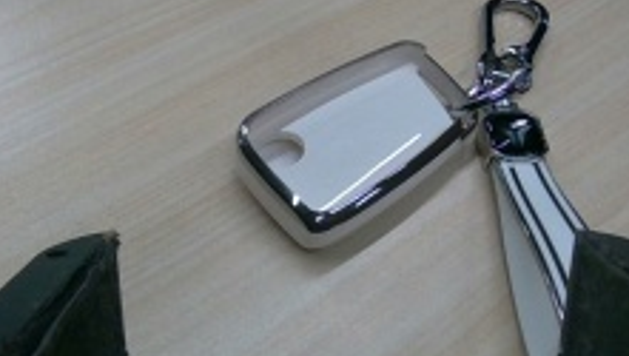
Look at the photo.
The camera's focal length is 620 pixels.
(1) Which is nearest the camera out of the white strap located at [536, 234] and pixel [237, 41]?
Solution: the white strap located at [536, 234]
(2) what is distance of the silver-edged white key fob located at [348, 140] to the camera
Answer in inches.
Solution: 7 in
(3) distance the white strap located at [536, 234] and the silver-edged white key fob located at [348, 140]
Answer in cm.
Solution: 5 cm
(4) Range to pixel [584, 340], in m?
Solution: 0.09 m
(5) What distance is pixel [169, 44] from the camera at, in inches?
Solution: 8 in
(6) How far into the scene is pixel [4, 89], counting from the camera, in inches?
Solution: 8 in
